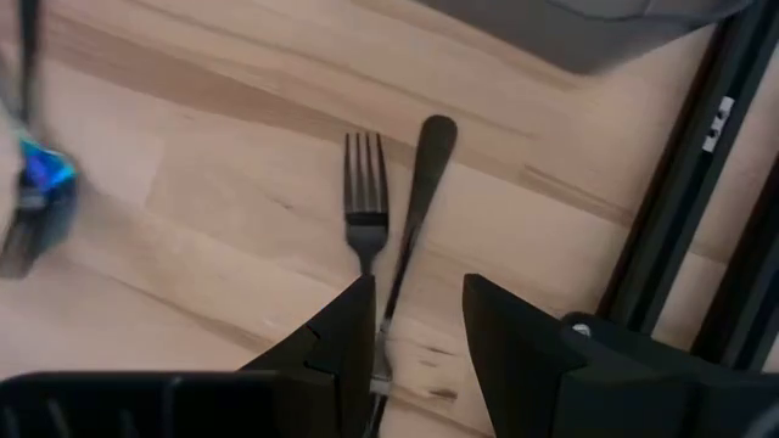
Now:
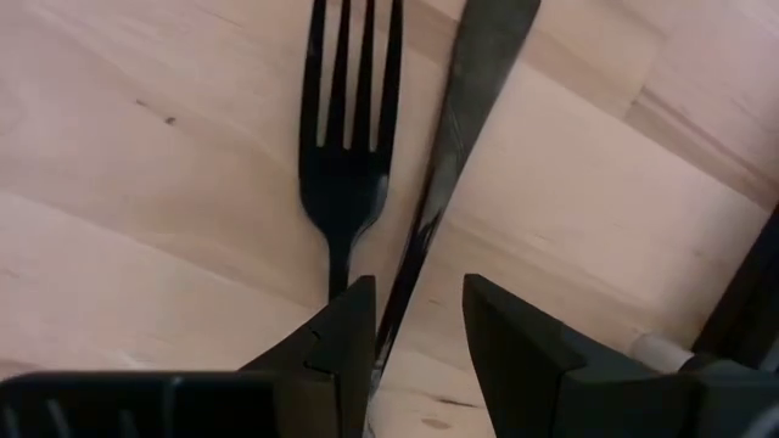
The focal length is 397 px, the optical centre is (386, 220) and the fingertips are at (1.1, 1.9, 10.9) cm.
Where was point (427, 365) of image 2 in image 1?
[417, 326]
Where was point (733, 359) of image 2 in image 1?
[610, 320]
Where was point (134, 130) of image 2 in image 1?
[271, 212]
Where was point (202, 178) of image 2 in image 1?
[302, 232]
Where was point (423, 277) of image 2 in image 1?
[409, 276]
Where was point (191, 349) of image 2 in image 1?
[295, 316]
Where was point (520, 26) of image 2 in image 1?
[447, 146]
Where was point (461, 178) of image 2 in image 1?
[424, 223]
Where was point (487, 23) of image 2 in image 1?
[430, 146]
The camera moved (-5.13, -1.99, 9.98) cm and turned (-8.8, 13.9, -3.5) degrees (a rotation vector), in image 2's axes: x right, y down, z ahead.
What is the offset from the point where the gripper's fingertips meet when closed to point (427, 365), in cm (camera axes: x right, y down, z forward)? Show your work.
Match in image 1: (417, 326)
Lens distortion: small
With the camera's turn undone = (417, 326) rotated by (8.8, -13.9, 3.5) degrees = (316, 262)
Shift in x = 316 - 427 = -111 px
Pixels from centre = 316 - 386 = -70 px
Depth = (focal length × move right - pixels from centre × move ahead) / shift = (397 × (-5.13) - (-70) × 9.98) / (-111) = (-2036.61 - (-698.6)) / (-111) = -1338.01 / (-111) = 12.1 cm
Right of the camera = (x - centre x) × depth / focal length = (427 - 386) × 12.1 / 397 = 1.2 cm
Down from the camera = (y - centre y) × depth / focal length = (365 - 220) × 12.1 / 397 = 4.4 cm
Offset = (right, down, depth) - fingertips = (1.2, 4.4, 12.1) - (1.1, 1.9, 10.9) = (0.1, 2.5, 1.2) cm
Between the fingers? no
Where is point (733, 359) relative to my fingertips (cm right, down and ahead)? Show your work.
Match in image 1: (610, 320)
Lens distortion: small
With the camera's turn undone = (610, 320) rotated by (8.8, -13.9, 3.5) degrees = (488, 260)
Shift in x = 488 - 733 = -245 px
Pixels from centre = 488 - 386 = 102 px
Depth = (focal length × move right - pixels from centre × move ahead) / shift = (397 × (-5.13) - 102 × 9.98) / (-245) = (-2036.61 - 1017.96) / (-245) = -3054.57 / (-245) = 12.5 cm
Right of the camera ≈ 11.1 cm
Down from the camera ≈ 4.4 cm
Offset = (right, down, depth) - fingertips = (11.1, 4.4, 12.5) - (1.1, 1.9, 10.9) = (10.0, 2.5, 1.6) cm
Between the fingers? no
